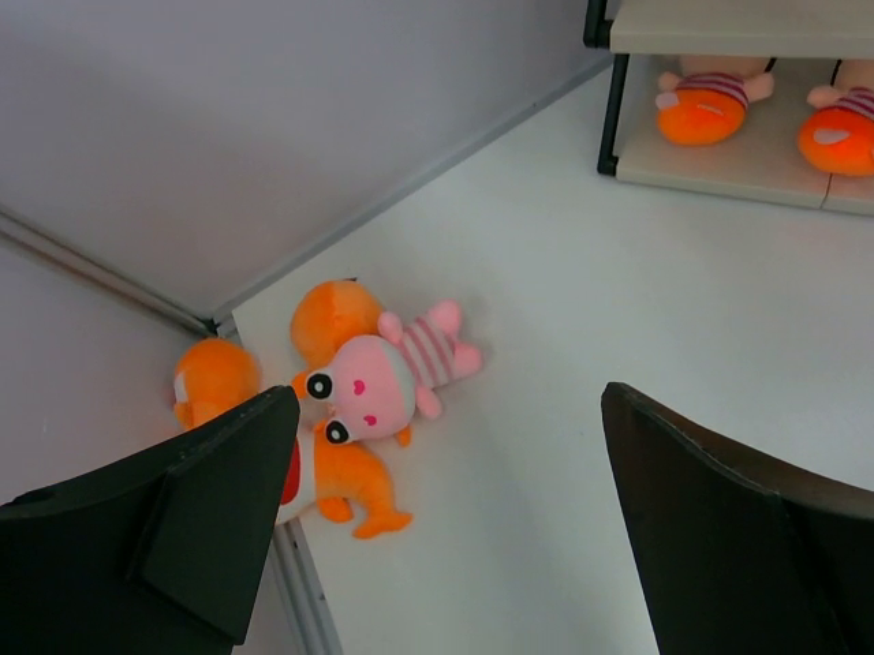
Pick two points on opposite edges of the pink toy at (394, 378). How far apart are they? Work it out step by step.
Actual span: about 19.1 cm
Edge pixels: (323, 430), (459, 331)
Apparent span = sqrt((459 - 323)^2 + (430 - 331)^2) = 168 px
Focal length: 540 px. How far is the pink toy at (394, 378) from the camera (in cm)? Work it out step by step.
Distance = focal length * actual span / apparent span = 540 * 19.1 / 168 = 61.4 cm
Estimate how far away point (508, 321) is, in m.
0.67
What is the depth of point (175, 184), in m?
0.64
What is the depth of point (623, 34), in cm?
48.5
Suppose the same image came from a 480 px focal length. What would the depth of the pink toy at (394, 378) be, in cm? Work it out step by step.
Distance = focal length * actual span / apparent span = 480 * 19.1 / 168 = 54.6 cm
